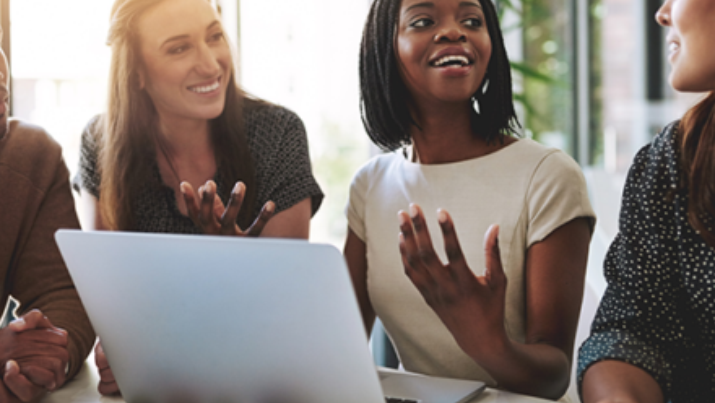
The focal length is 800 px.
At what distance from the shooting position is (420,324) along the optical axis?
1536 millimetres

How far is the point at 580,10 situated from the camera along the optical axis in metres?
4.75

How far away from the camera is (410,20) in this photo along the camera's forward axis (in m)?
1.52

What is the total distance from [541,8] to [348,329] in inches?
150

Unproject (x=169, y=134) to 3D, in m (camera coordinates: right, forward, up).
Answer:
(-0.42, 1.80, 0.15)

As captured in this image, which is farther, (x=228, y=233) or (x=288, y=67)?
(x=288, y=67)

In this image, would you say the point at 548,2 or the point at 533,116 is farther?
the point at 548,2

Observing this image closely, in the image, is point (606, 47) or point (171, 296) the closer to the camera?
point (171, 296)

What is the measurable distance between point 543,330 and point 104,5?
1875 millimetres

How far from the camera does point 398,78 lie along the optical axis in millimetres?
1593

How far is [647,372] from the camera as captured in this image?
1026 millimetres

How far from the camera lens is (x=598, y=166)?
5.10m

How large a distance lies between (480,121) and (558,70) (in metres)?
3.15

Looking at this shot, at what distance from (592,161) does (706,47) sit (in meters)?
4.19

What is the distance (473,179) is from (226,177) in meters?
0.54

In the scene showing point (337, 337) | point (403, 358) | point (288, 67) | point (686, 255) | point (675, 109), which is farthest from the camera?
point (675, 109)

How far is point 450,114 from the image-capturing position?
5.18ft

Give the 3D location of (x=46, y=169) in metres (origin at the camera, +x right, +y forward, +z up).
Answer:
(-0.59, 1.53, 0.06)

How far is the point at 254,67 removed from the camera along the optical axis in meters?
3.22

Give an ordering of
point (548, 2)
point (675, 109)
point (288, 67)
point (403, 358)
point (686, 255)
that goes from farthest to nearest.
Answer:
point (675, 109)
point (548, 2)
point (288, 67)
point (403, 358)
point (686, 255)

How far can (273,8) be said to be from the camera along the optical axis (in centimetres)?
326

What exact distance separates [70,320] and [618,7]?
4.60m

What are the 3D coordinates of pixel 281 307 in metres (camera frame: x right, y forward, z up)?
(-0.08, 0.89, -0.12)
